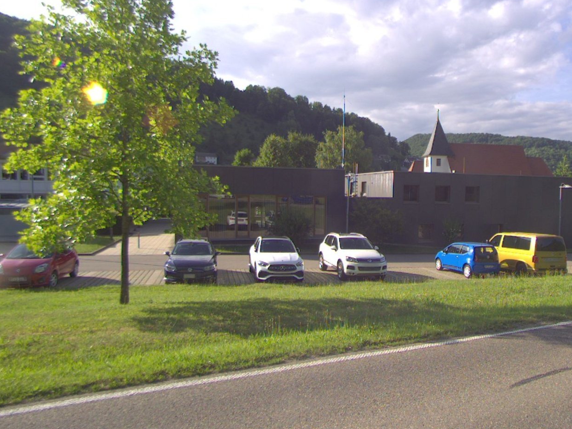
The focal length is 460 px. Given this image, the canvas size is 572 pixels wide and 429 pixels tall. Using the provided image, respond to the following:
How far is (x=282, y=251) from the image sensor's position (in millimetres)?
17661

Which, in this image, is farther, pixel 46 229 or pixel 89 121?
pixel 89 121

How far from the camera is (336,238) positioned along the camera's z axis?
19.4 meters

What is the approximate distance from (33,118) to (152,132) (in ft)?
9.39

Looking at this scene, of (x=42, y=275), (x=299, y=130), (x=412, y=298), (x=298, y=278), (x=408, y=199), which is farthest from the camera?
(x=299, y=130)

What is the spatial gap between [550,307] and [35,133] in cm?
1055

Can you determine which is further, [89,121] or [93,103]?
[89,121]

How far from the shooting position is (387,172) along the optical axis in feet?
107

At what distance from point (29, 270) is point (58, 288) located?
139 centimetres

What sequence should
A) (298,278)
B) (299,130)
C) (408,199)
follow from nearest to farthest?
(298,278) < (408,199) < (299,130)

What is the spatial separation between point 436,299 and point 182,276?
10.1 metres

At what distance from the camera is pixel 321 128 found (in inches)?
2892

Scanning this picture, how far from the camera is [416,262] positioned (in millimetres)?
23129

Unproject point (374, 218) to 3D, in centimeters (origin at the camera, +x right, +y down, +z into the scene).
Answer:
(589, 25, 2968)

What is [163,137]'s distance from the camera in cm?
963

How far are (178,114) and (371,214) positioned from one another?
19.4m

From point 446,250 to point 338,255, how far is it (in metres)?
6.12

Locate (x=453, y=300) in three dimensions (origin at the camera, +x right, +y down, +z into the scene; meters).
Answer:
(3.54, 1.75, 9.23)

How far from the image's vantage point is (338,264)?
722 inches

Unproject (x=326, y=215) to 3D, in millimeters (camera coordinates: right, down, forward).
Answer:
(2840, 59, 31146)

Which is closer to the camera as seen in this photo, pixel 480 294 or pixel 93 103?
pixel 93 103

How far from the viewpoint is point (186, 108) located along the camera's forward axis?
34.7 feet

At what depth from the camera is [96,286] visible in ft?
50.7
